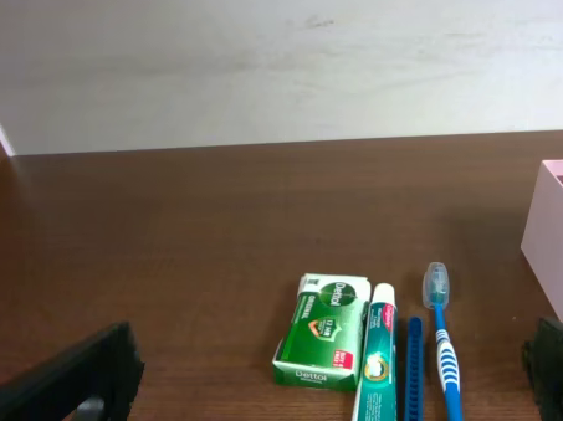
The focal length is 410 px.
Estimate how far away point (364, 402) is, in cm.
24.8
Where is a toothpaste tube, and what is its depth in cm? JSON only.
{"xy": [375, 401], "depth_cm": 24.7}
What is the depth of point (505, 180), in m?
0.500
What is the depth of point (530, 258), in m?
0.364
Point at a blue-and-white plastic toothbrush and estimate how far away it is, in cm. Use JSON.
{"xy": [436, 278], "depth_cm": 32.5}
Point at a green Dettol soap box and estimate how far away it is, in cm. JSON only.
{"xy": [320, 348], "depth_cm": 26.7}
